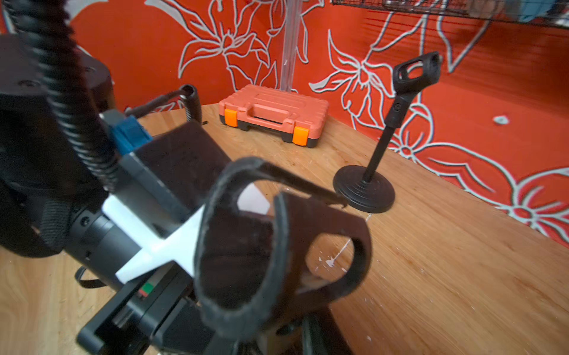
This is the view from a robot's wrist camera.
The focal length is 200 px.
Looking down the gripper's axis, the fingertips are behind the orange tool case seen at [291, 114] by 441 millimeters.
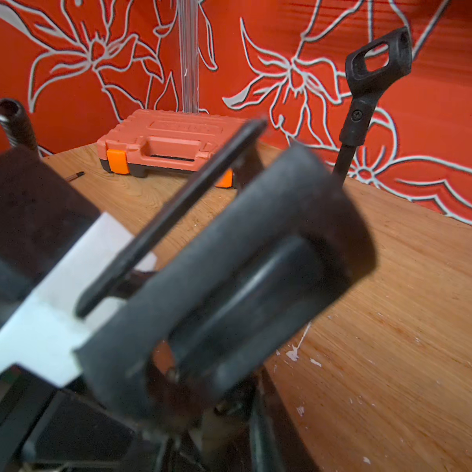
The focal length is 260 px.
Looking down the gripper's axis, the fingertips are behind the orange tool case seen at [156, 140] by 428 millimeters.
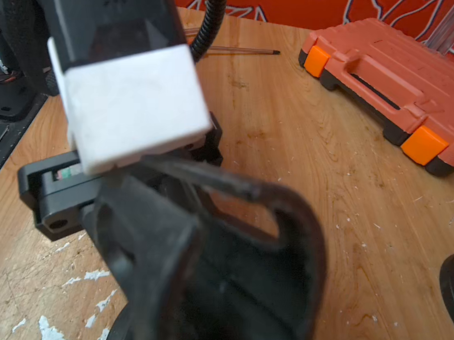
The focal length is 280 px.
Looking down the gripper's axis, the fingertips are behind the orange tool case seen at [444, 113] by 271 millimeters.
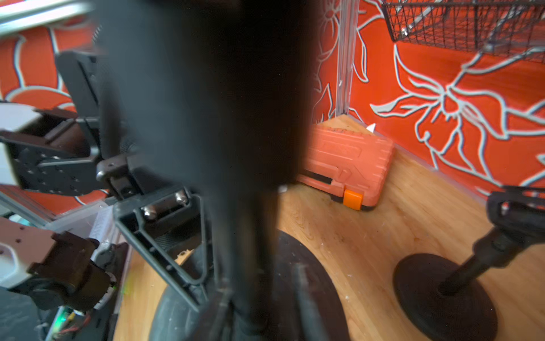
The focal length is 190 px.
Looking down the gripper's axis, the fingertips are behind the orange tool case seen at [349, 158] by 345 millimeters.
